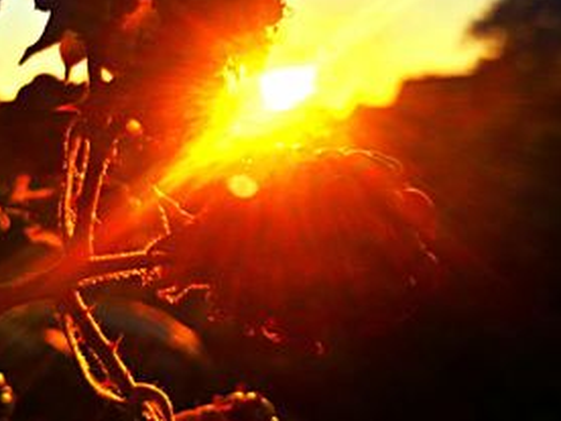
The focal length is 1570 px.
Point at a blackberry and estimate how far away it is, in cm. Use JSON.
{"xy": [307, 247], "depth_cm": 12.9}
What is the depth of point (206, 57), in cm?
14.9
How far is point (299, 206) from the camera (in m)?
0.13
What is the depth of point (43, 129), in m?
0.17
